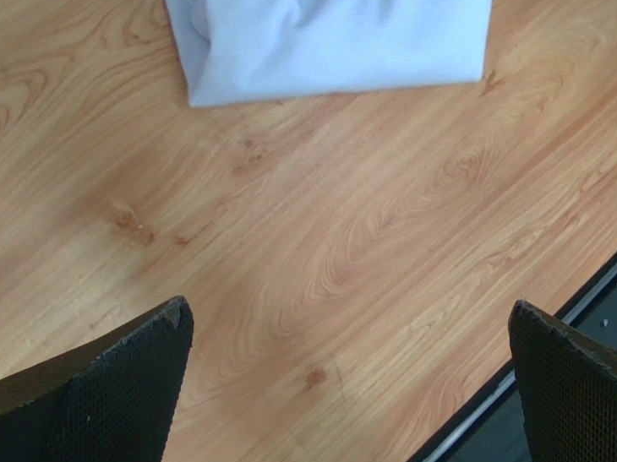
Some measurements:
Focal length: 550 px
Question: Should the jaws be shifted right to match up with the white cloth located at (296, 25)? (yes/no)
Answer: No

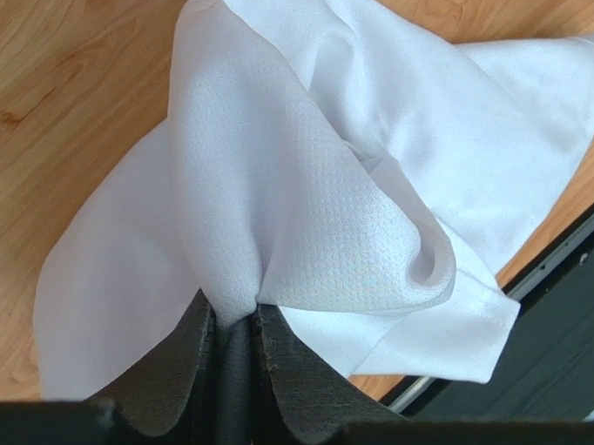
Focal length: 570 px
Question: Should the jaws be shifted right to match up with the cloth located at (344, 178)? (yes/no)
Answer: Yes

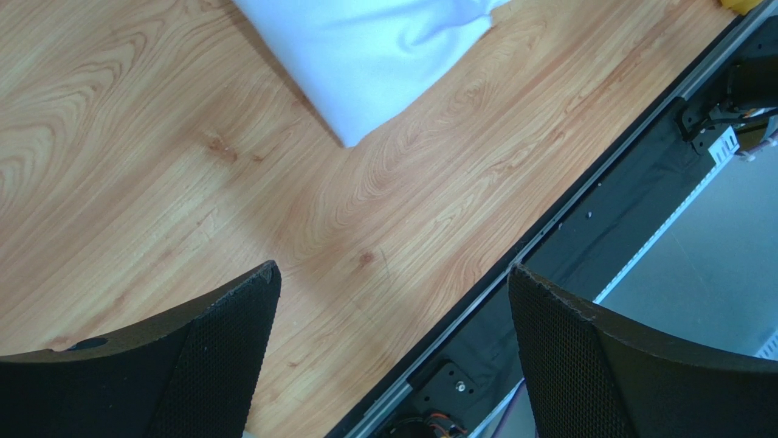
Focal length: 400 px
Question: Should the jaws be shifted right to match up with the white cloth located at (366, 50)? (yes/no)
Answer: No

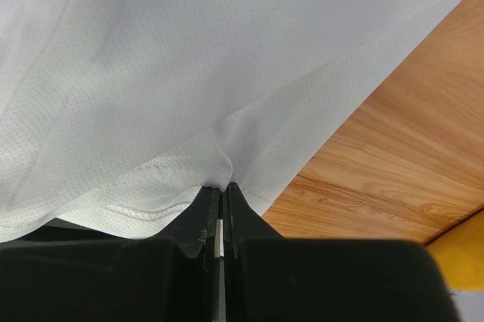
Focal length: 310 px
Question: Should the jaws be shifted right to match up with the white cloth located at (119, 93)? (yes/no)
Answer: No

